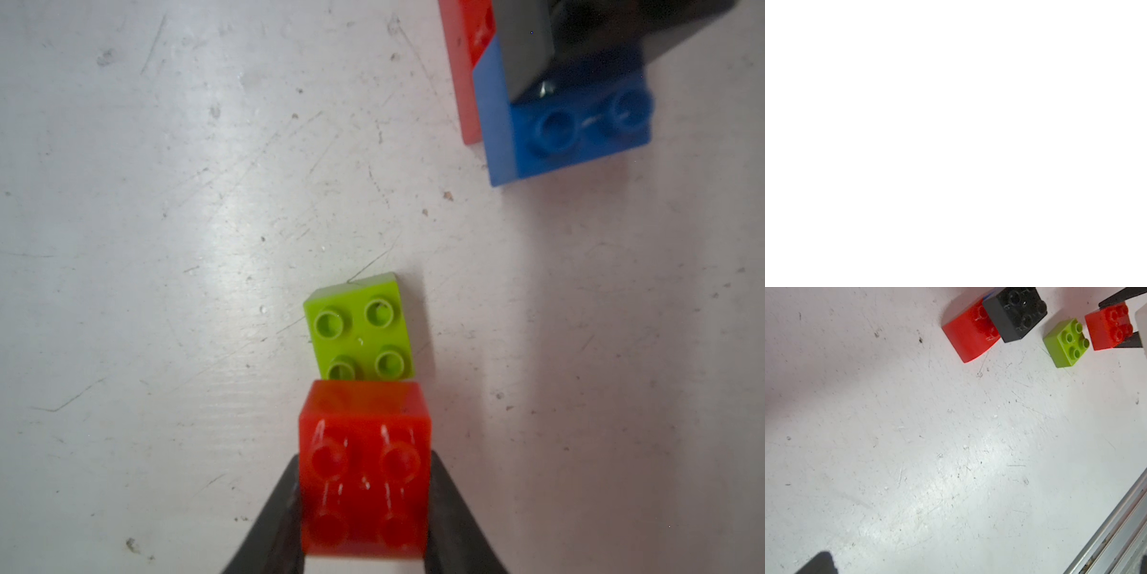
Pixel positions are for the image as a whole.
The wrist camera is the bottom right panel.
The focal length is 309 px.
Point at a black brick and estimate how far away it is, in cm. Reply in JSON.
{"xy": [1014, 306], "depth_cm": 20.4}
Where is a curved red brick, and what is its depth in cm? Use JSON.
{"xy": [967, 336], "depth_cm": 22.8}
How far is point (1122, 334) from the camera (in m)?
0.28
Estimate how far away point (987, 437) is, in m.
0.25
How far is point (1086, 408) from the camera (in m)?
0.32
